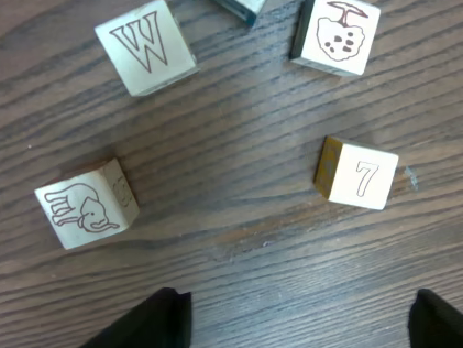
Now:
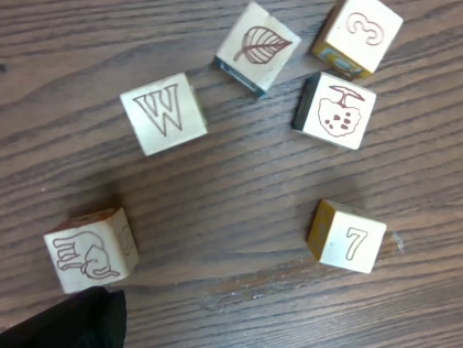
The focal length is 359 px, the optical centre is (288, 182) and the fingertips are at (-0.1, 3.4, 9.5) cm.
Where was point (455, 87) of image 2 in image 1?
out of view
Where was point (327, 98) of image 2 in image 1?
[325, 17]
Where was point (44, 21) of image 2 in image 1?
out of view
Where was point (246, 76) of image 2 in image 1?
out of view
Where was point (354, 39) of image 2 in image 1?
out of view
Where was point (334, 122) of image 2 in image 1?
[336, 44]
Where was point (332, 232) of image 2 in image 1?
[340, 167]
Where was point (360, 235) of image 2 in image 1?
[370, 168]
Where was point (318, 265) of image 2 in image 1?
[328, 207]
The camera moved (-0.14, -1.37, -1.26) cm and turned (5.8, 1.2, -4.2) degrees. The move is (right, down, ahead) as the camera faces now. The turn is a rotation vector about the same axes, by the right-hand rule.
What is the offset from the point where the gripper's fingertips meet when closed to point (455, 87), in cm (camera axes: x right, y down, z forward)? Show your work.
Same point in image 1: out of view, so can't triangulate
Estimated depth ~ 21.7 cm
Right of the camera = (x - centre x) * depth / focal length = (455 - 288) * 21.7 / 359 = 10.1 cm
Down from the camera = (y - centre y) * depth / focal length = (87 - 182) * 21.7 / 359 = -5.7 cm
From the fingertips = (right, down, depth) - fingertips = (10.1, -5.7, 21.7) - (-0.1, 3.4, 9.5) = (10.2, -9.1, 12.2) cm
Is that point where the fingertips would close? no
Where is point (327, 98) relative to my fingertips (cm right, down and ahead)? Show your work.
Same point in image 1: (325, 17)
Lens distortion: small
Corrected for the turn = (325, 17) rotated by (-5.8, -1.2, 4.2) degrees = (326, 62)
Parallax in y = 62 - 98 = -36 px
Pixels from centre = 62 - 182 = -120 px
Depth = (focal length * move down - pixels from centre * move ahead) / parallax = (359 * (-1.37) - (-120) * (-1.26)) / (-36) = (-491.83 - 151.2) / (-36) = -643.03 / (-36) = 17.9 cm
Right of the camera = (x - centre x) * depth / focal length = (327 - 288) * 17.9 / 359 = 1.9 cm
Down from the camera = (y - centre y) * depth / focal length = (98 - 182) * 17.9 / 359 = -4.2 cm
From the fingertips = (right, down, depth) - fingertips = (1.9, -4.2, 17.9) - (-0.1, 3.4, 9.5) = (2.0, -7.6, 8.4) cm
Is that point where the fingertips would close? no
